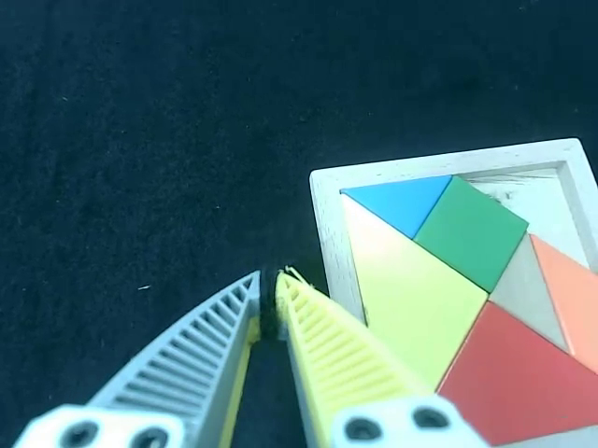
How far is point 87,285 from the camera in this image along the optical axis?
165 mm

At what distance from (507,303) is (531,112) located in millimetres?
95

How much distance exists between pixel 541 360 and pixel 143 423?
15.6cm

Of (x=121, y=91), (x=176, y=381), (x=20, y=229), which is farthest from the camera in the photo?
(x=121, y=91)

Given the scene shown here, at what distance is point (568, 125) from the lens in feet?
0.669

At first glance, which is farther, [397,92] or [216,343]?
[397,92]

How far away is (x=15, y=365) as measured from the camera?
15.5 centimetres

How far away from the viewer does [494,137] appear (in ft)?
0.652

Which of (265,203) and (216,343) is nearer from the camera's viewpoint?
(216,343)

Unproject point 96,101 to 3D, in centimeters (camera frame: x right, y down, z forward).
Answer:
(-8.5, -5.2, 19.0)

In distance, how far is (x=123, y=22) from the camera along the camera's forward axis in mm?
203

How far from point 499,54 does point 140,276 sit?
0.200 metres

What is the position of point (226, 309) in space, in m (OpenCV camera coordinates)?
(-0.017, 0.025, 0.118)

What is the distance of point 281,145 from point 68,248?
9.7cm

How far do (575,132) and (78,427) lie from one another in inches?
9.03

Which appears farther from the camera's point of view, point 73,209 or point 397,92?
point 397,92

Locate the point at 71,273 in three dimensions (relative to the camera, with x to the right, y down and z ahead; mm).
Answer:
(-85, 22, 166)

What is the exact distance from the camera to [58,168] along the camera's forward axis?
0.587ft

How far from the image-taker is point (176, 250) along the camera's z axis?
0.564 feet

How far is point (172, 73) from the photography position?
0.646 feet

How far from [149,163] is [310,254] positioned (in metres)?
0.079

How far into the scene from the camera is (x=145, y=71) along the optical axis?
0.644 feet

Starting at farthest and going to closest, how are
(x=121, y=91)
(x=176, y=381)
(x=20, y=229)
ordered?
(x=121, y=91)
(x=20, y=229)
(x=176, y=381)
